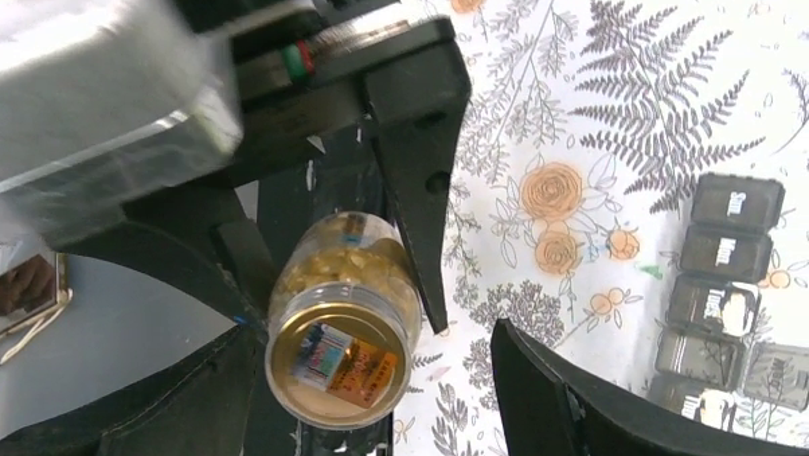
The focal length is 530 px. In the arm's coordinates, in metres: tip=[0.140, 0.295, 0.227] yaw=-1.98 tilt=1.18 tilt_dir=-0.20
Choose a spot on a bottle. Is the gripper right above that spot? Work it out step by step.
Bottle: at (344, 308)
Where the gripper would land: (374, 336)
Error right in the image: about -0.002 m
Error up in the image: about 0.006 m
Image right, in the arm's axes = (cos(yaw), sin(yaw)) = (cos(-1.98), sin(-1.98)) = (-0.398, -0.917)
Image up, in the arm's axes = (-sin(yaw), cos(yaw)) = (0.917, -0.398)
Move = error right * image right + error up * image up = -0.002 * (-0.398, -0.917) + 0.006 * (0.917, -0.398) = (0.006, -0.001) m
Target = tip + move = (0.140, 0.295) + (0.006, -0.001) = (0.146, 0.294) m
Distance to move = sqrt(0.006^2 + (-0.001)^2) = 0.006 m
Lined up (within 0.02 m)? 0.006 < 0.02, so yes
